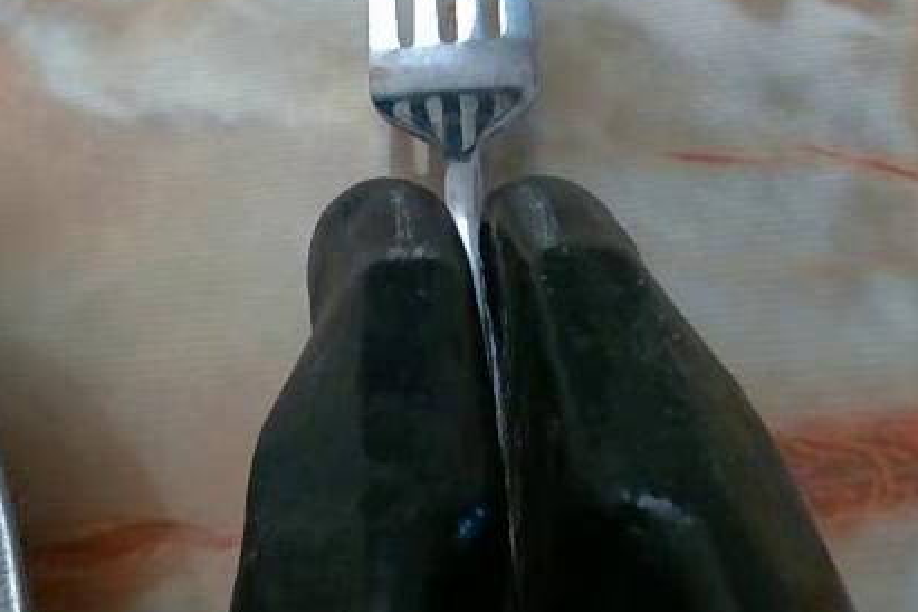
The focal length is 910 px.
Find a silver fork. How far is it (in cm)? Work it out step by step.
Location: (447, 92)
Edge pixels: (369, 71), (534, 52)
Apparent size = sqrt((534 - 369)^2 + (71 - 52)^2) = 166 px
Physical size: about 2.4 cm
Depth = focal length * physical size / apparent size = 910 * 2.4 / 166 = 13.2 cm
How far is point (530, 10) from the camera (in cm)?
13.5
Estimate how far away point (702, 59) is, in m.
0.135
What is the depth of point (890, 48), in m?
0.132
